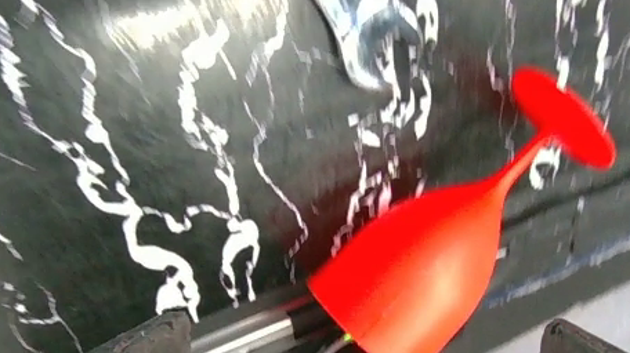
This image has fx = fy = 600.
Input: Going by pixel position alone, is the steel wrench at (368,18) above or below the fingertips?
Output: above
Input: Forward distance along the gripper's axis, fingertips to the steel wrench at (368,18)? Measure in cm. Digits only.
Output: 18.8
